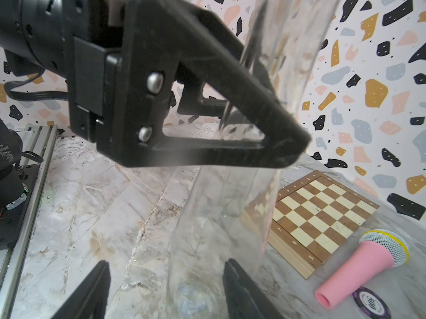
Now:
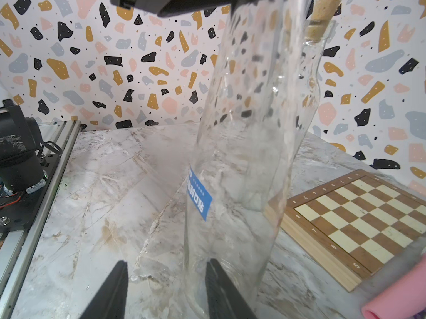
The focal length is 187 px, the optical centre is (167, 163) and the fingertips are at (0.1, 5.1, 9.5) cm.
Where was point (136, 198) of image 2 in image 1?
[121, 207]
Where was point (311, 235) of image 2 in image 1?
[277, 233]
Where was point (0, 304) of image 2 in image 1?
out of view
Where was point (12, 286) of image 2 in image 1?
[2, 308]
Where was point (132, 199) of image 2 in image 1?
[118, 208]
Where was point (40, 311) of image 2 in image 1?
out of view
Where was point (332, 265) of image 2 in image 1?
[293, 258]
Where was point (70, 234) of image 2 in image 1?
[57, 249]
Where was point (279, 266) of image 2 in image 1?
[251, 264]
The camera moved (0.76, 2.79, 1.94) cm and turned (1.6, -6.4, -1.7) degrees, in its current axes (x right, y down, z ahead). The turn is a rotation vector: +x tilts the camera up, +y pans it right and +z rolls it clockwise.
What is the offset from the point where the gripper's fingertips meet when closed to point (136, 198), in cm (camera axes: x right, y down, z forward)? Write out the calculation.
Same point in image 1: (121, 207)
Lens distortion: small
Without the rotation = (121, 207) rotated by (-1.6, 6.4, 1.7) degrees = (141, 210)
Disparity in y = 210 - 198 = 12 px
Pixels from centre = 210 - 163 = 47 px
Depth = (focal length * move down - pixels from centre * move ahead) / disparity = (187 * 2.79 - 47 * 1.94) / 12 = (521.73 - 91.18) / 12 = 430.55 / 12 = 35.9 cm
Right of the camera: about -6.0 cm
Down from the camera: about 6.3 cm
Offset = (right, down, depth) - fingertips = (-6.0, 6.3, 35.9) - (0.1, 5.1, 9.5) = (-6.1, 1.2, 26.4) cm
If I closed now, would that point be between the fingertips? no
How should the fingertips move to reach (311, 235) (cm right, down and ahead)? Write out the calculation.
Same point in image 1: (277, 233)
Lens distortion: small
Without the rotation = (277, 233) rotated by (-1.6, 6.4, 1.7) degrees = (306, 249)
Disparity in y = 249 - 235 = 14 px
Pixels from centre = 249 - 163 = 86 px
Depth = (focal length * move down - pixels from centre * move ahead) / disparity = (187 * 2.79 - 86 * 1.94) / 14 = (521.73 - 166.84) / 14 = 354.89 / 14 = 25.3 cm
Right of the camera: about 19.6 cm
Down from the camera: about 9.2 cm
Offset = (right, down, depth) - fingertips = (19.6, 9.2, 25.3) - (0.1, 5.1, 9.5) = (19.5, 4.1, 15.8) cm
If I closed now, would that point be between the fingertips? no
